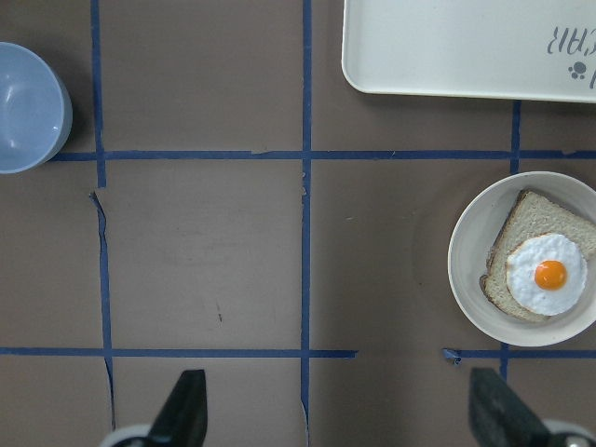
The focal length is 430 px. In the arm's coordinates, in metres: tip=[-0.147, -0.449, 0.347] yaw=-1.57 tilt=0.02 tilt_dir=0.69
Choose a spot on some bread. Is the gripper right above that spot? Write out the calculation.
Bread: at (535, 216)
Where the gripper would land: (315, 247)
Offset right in the picture ≈ 0.246 m
Offset up in the picture ≈ 0.036 m
Picture right, in the arm's axes = (cos(yaw), sin(yaw)) = (cos(-1.57), sin(-1.57)) = (0.001, -1.000)
Picture up, in the arm's axes = (-sin(yaw), cos(yaw)) = (1.000, 0.001)
Move = offset right * picture right + offset up * picture up = 0.246 * (0.001, -1.000) + 0.036 * (1.000, 0.001) = (0.036, -0.246) m
Target = tip + move = (-0.147, -0.449) + (0.036, -0.246) = (-0.111, -0.695) m
Distance to move = sqrt(0.036^2 + (-0.246)^2) = 0.249 m
Lined up (within 0.02 m)? 0.249 >= 0.02, so no
